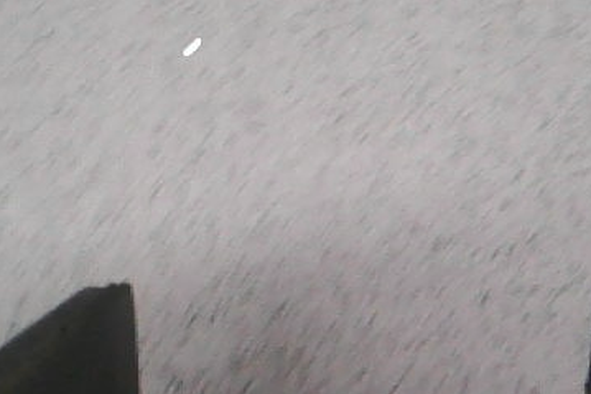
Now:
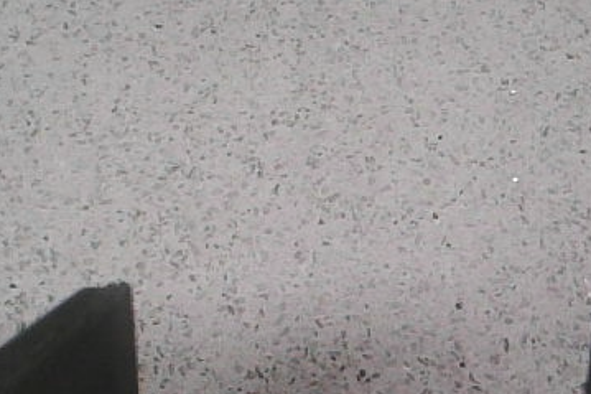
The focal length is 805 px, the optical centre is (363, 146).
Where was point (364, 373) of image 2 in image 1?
out of view
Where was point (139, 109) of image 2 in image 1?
hidden
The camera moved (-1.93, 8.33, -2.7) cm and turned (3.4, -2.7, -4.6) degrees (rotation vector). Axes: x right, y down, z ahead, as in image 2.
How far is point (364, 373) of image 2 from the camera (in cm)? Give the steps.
In image 1: out of view, so can't triangulate
Depth ≈ 25.9 cm
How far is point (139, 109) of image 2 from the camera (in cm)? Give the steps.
In image 1: hidden, so can't triangulate
Depth ≈ 29.4 cm
